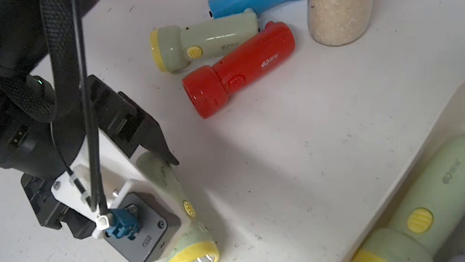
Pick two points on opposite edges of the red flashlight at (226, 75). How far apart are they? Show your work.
Actual size ≈ 12.1 cm
Opposite edges: (191, 101), (290, 30)
Size in pixels = √((290 - 191)² + (101 - 30)²) = 122 px
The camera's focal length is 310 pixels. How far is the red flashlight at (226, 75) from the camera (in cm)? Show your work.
Distance = focal length × actual size / size in pixels = 310 × 12.1 / 122 = 30.7 cm
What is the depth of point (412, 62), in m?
0.298
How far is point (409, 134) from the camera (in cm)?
27.5
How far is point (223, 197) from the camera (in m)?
0.302
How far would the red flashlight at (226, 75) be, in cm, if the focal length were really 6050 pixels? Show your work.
Distance = focal length × actual size / size in pixels = 6050 × 12.1 / 122 = 600.0 cm
